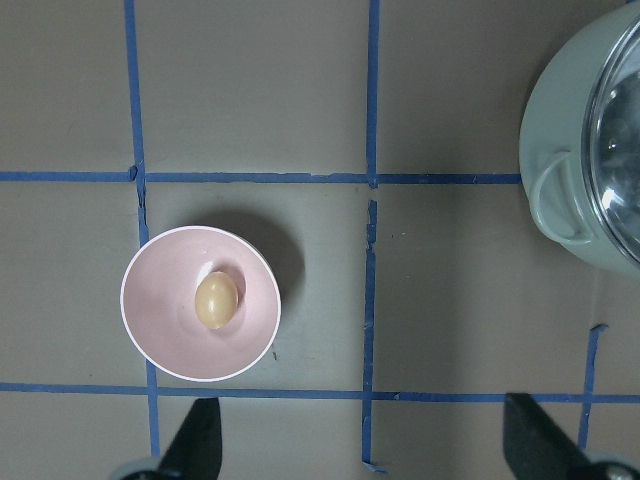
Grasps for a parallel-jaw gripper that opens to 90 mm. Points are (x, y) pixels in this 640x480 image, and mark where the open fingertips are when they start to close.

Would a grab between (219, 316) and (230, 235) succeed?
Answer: No

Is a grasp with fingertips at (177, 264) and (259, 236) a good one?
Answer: No

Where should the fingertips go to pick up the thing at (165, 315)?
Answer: [[146, 235], [206, 291]]

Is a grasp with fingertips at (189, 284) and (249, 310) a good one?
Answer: Yes

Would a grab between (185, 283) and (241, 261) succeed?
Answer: No

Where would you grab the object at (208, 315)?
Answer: [[191, 295], [251, 294]]

